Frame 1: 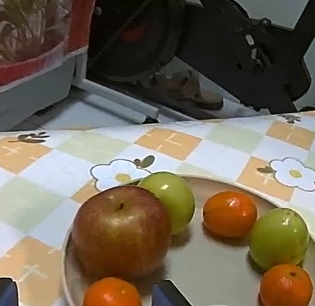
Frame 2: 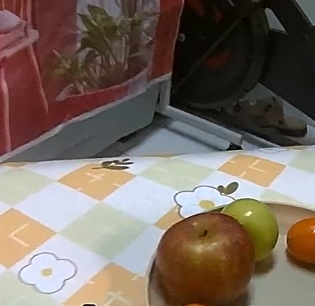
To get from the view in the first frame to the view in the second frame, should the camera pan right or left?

Left

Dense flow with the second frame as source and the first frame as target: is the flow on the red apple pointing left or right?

Left

